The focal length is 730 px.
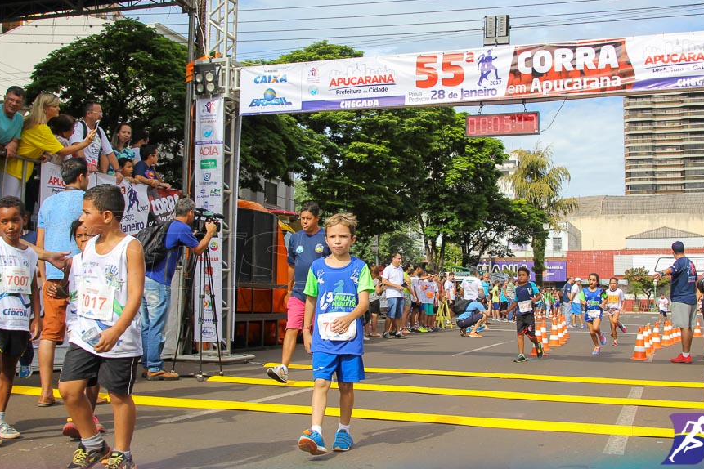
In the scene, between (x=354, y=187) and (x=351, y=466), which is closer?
(x=351, y=466)

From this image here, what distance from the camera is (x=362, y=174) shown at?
3218 cm

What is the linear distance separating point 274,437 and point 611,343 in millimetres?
14050

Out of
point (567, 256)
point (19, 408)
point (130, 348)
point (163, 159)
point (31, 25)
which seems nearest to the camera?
point (130, 348)

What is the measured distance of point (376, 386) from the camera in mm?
8458

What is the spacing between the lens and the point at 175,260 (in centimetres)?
851

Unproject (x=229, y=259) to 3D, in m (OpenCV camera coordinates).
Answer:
(-2.06, 0.42, 12.25)

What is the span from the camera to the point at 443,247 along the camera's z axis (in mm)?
44482

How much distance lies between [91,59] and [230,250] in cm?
1503

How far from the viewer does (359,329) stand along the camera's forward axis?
519cm

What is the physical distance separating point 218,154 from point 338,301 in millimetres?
7615

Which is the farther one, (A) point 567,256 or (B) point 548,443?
(A) point 567,256

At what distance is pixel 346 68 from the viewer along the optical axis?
1232 centimetres

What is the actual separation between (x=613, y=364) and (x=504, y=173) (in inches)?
1656

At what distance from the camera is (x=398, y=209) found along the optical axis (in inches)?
1336

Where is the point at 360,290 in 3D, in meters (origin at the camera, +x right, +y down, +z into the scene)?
(0.06, 0.40, 5.18)

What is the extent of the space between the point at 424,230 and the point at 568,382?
108 ft

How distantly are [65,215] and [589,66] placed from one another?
828 centimetres

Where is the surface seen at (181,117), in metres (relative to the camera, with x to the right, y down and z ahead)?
(-5.35, -3.69, 22.85)

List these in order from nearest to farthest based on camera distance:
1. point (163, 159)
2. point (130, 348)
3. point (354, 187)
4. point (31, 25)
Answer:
point (130, 348) → point (163, 159) → point (354, 187) → point (31, 25)

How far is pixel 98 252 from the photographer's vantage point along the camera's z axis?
4.24m

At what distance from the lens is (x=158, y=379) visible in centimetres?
898

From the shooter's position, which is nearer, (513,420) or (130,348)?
(130,348)
